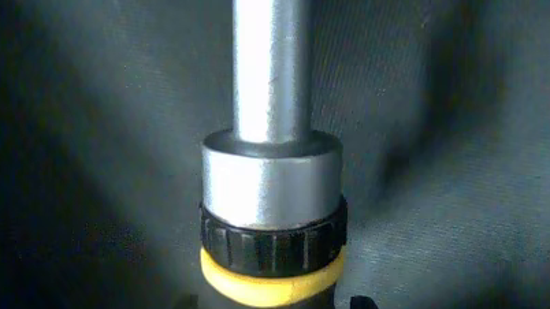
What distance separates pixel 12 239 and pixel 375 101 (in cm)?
10.8

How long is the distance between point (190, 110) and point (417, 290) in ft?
0.24

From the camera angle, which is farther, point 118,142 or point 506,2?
point 118,142

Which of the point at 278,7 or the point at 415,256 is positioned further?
the point at 415,256

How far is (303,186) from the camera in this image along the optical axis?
64 millimetres

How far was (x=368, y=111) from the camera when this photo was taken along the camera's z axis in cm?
10.0

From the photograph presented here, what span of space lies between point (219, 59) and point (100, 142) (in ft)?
0.13

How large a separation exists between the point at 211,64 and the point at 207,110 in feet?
0.04

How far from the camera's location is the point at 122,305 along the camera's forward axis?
0.13 metres

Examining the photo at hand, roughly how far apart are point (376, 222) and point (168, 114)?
2.24 inches

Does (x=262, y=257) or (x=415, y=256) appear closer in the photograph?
(x=262, y=257)

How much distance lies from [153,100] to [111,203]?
0.03 meters

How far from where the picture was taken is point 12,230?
12.5cm

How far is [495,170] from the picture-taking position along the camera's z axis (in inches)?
3.91

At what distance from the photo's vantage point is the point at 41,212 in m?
0.12

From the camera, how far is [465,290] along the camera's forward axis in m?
0.11

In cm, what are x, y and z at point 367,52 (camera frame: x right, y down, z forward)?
(2.0, -2.2, 9.6)

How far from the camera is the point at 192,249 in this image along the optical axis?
11.9 cm

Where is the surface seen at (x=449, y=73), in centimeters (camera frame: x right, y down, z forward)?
(3.7, -1.7, 9.5)

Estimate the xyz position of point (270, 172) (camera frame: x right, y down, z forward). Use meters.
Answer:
(-0.001, 0.003, 0.063)

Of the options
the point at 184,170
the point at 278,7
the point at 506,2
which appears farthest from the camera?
the point at 184,170

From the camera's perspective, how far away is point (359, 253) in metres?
0.11

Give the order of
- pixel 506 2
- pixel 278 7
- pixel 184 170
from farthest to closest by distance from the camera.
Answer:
pixel 184 170, pixel 506 2, pixel 278 7
